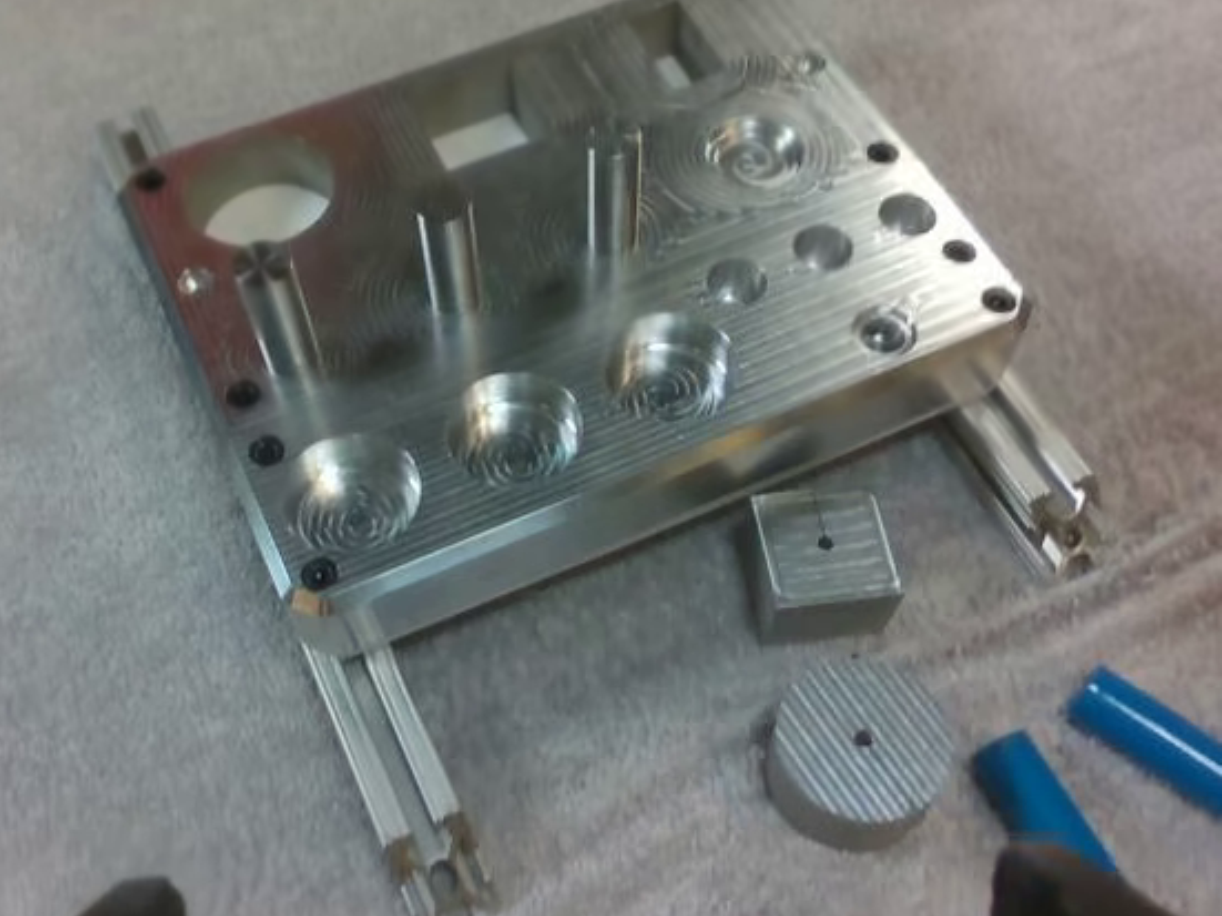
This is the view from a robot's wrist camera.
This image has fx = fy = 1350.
- How much jaw opening does the round metal puck require in metres? Format: JSON
- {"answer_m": 0.048}
- I want to know how far the blue cylinder at 1032,803 is from the round metal puck at 859,744. Measure in metres. Format: JSON
- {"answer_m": 0.052}
